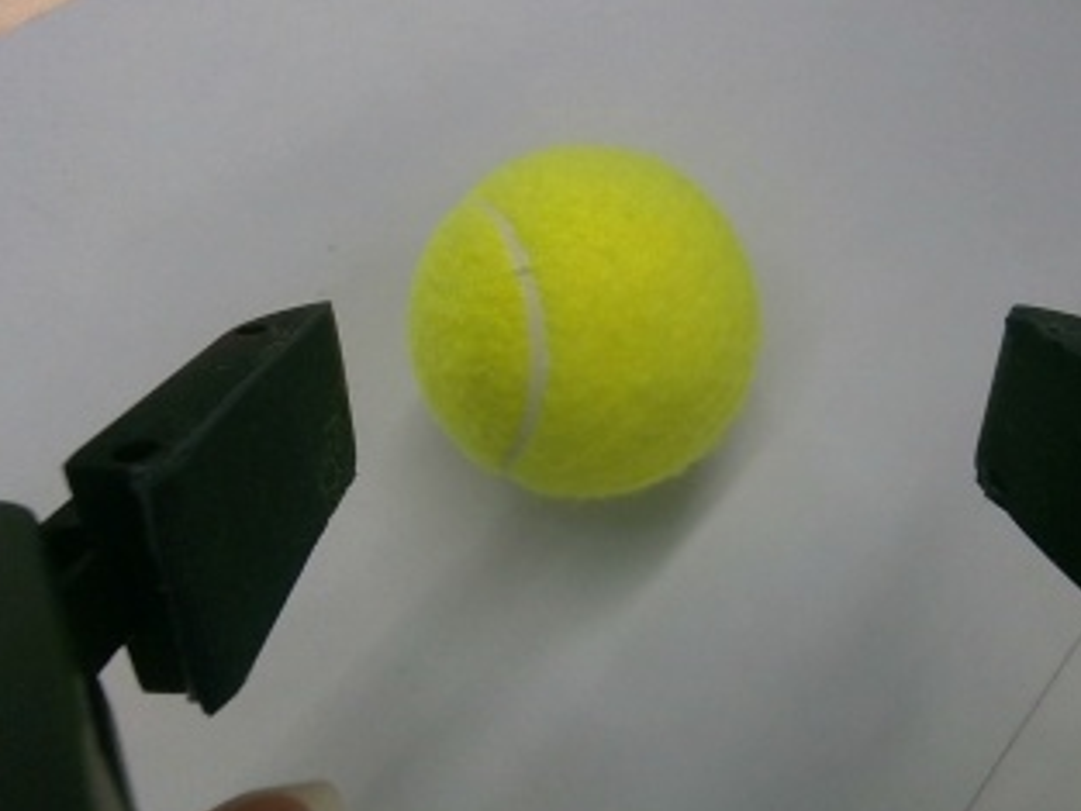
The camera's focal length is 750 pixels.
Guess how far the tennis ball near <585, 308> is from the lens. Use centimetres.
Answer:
11.6 centimetres
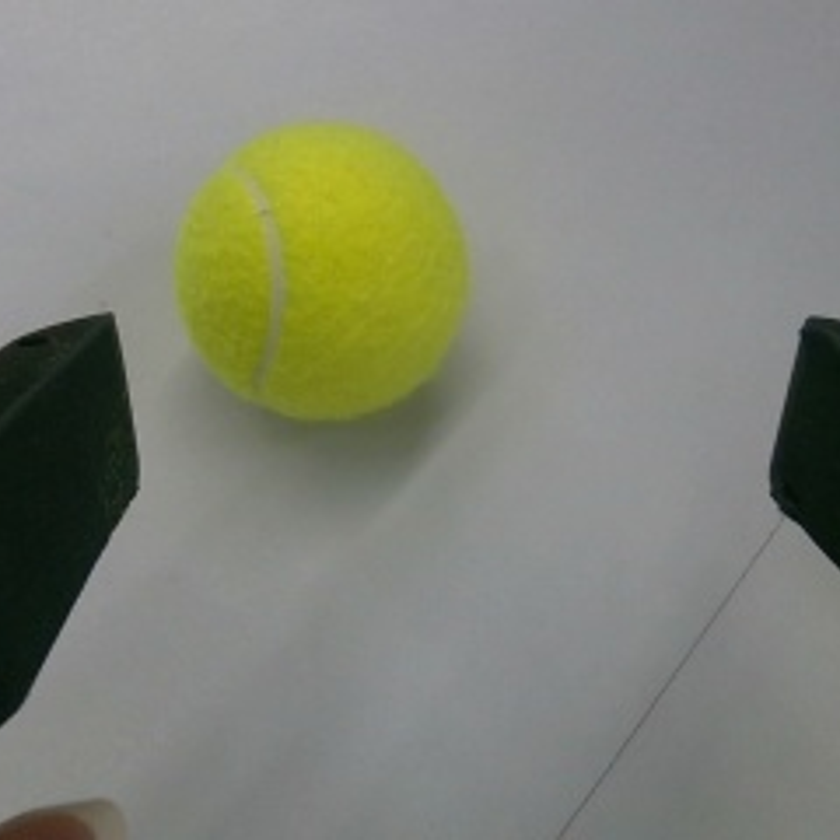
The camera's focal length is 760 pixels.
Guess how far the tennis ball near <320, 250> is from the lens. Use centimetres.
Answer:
14.6 centimetres
